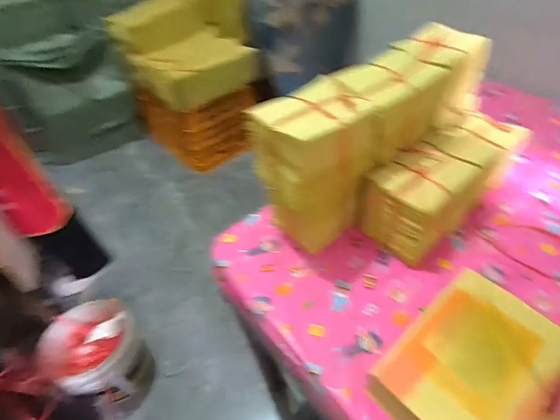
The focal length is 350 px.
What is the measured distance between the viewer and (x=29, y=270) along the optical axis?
1247mm

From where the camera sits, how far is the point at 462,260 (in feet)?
2.037

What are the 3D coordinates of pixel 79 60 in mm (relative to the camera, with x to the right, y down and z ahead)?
(-1046, -784, 1926)

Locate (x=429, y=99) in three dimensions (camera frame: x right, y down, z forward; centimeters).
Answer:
(26.4, -19.5, 60.1)

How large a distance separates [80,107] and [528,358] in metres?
2.361

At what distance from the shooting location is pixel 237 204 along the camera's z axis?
180.2 centimetres

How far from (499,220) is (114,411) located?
127.9 centimetres

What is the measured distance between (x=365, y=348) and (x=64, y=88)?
2.182 m

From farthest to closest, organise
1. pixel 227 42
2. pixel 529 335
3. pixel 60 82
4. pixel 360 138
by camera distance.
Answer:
pixel 60 82 → pixel 227 42 → pixel 360 138 → pixel 529 335

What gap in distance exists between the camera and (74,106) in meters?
2.092

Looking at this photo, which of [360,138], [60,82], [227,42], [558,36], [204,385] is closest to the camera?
[360,138]

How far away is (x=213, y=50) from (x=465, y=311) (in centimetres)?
174.3

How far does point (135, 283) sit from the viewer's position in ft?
5.418

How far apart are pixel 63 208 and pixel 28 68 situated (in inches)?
42.72

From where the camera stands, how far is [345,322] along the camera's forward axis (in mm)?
544

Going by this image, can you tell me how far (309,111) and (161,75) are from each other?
4.928 ft

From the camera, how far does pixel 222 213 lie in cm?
181.9

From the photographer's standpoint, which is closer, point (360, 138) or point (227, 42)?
point (360, 138)

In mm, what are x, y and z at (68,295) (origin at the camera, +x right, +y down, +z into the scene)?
(-853, 350, 1491)

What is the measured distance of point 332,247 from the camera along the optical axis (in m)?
0.652

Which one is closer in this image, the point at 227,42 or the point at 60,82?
the point at 227,42

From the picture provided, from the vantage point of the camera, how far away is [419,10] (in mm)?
1147

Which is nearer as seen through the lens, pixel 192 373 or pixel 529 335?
pixel 529 335
